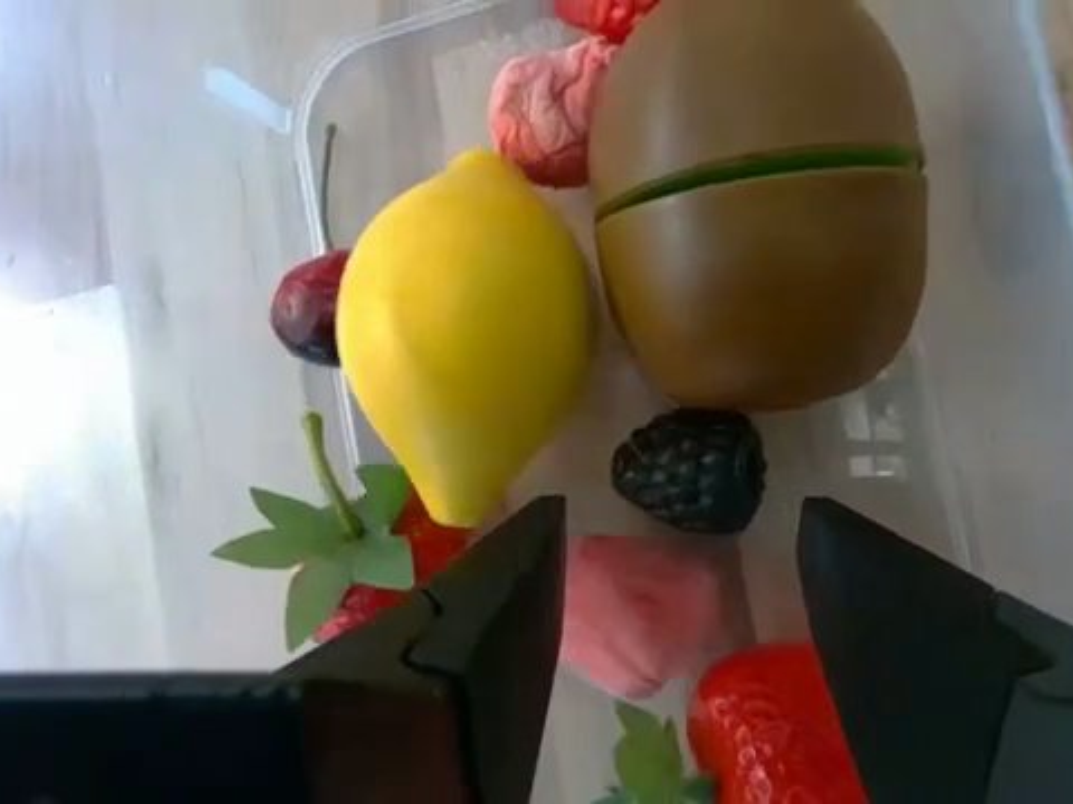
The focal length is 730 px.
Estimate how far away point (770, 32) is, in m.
0.095
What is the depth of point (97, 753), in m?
0.036
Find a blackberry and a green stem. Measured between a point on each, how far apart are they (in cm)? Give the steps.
Blackberry: pixel (687, 465), depth ≈ 12.1 cm
Green stem: pixel (345, 514), depth ≈ 14.9 cm
Offset across the image ≈ 6.9 cm
Depth offset = 14.9 - 12.1 = 2.8 cm
Straight-line distance = √(offset across the image² + depth offset²) = √(6.9² + 2.8²) = 7.4 cm
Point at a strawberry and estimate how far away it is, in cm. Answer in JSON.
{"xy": [763, 724], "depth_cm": 12.0}
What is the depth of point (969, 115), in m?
0.135
